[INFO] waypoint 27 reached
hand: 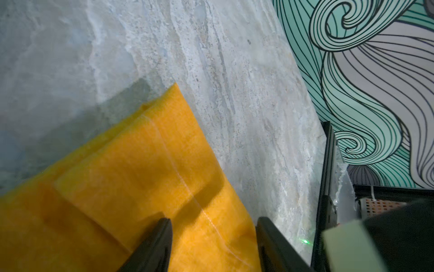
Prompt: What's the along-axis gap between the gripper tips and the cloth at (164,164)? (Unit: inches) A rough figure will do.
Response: 1 inch

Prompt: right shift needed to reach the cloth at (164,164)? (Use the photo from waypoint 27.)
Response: no

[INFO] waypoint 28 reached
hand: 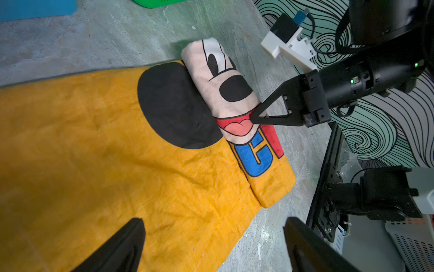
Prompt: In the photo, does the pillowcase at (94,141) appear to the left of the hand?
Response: yes

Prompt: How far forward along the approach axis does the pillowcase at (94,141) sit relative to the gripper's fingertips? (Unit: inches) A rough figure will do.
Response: 3 inches

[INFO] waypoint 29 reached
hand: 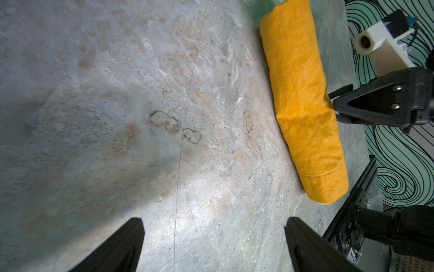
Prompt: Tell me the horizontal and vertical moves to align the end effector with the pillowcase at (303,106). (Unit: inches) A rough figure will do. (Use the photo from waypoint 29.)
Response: 5 inches to the right / 1 inch up

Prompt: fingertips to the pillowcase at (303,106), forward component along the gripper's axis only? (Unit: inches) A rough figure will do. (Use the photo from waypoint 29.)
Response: 6 inches

